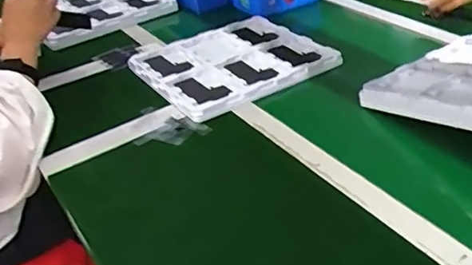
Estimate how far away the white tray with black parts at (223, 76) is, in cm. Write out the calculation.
Edge pixels: (129, 66), (342, 58)
Real size ≈ 40.7 cm
Size in the image = √((342 − 129)² + (66 − 58)²) = 213 px
Focal length ≈ 500 px
Depth = focal length × real size ÷ size in the image = 500 × 40.7 ÷ 213 = 95.5 cm
